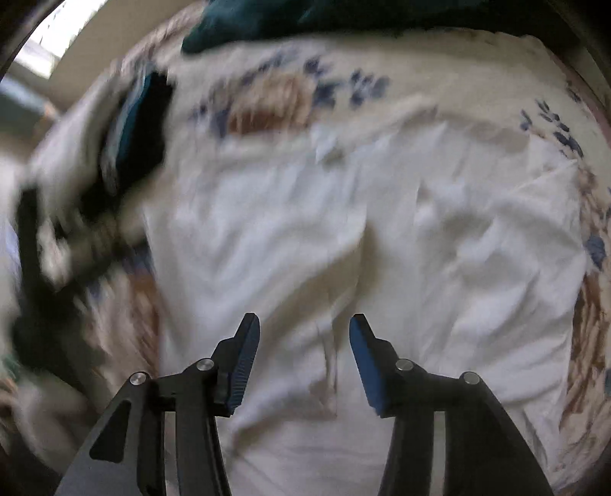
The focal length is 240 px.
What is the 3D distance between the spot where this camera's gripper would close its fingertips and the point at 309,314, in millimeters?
17

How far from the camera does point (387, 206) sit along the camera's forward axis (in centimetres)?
14.2

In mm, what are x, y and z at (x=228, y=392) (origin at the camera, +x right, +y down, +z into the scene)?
(-25, 45, 68)

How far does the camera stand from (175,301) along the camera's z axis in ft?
0.602

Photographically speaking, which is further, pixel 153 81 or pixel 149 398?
pixel 153 81

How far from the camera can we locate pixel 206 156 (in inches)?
8.18

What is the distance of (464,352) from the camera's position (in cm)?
10.5

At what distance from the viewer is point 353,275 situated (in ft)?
0.474

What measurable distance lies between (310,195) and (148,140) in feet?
0.834

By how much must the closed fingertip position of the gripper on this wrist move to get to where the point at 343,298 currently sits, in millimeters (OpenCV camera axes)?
(24, -11, 15)

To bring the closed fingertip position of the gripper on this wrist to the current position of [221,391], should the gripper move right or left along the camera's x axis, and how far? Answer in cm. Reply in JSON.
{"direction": "left", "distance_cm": 2.9}

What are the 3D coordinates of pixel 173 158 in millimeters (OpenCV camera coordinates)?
(-150, -116, 228)

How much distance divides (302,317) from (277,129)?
0.508 ft

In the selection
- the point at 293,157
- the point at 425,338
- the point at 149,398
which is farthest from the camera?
the point at 293,157

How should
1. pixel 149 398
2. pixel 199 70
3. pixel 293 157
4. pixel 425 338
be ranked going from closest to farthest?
pixel 149 398
pixel 425 338
pixel 293 157
pixel 199 70

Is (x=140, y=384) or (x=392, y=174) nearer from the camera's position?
(x=140, y=384)

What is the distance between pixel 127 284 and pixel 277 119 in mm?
237

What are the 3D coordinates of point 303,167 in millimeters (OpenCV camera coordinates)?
(0, -68, 169)

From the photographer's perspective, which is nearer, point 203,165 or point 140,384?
point 140,384

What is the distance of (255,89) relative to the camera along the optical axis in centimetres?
19.8

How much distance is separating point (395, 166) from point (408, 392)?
0.448 ft

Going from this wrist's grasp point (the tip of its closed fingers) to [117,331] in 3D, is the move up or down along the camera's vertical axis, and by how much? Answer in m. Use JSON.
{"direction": "down", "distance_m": 0.050}

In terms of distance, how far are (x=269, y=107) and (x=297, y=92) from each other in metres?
0.030

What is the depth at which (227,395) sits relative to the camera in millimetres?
67

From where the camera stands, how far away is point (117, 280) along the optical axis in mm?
226

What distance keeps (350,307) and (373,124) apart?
134mm

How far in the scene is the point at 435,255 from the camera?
126 mm
